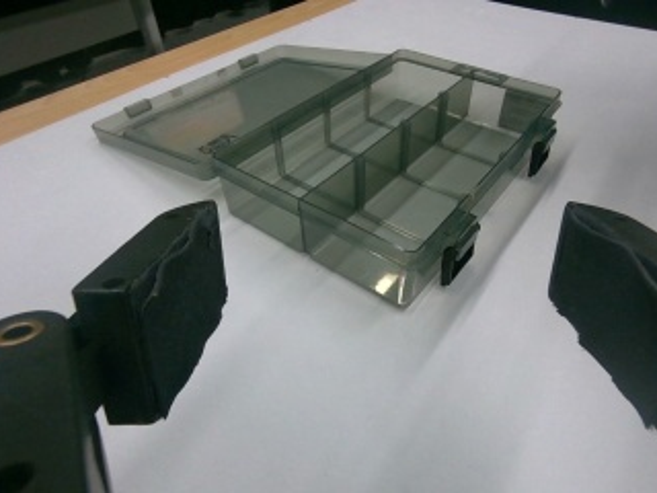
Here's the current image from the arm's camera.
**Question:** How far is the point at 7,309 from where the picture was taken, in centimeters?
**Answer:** 22.6 cm

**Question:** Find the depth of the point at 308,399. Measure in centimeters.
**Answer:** 18.5 cm

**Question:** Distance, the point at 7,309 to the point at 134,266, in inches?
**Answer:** 7.8 in

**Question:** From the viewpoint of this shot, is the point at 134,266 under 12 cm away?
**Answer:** yes

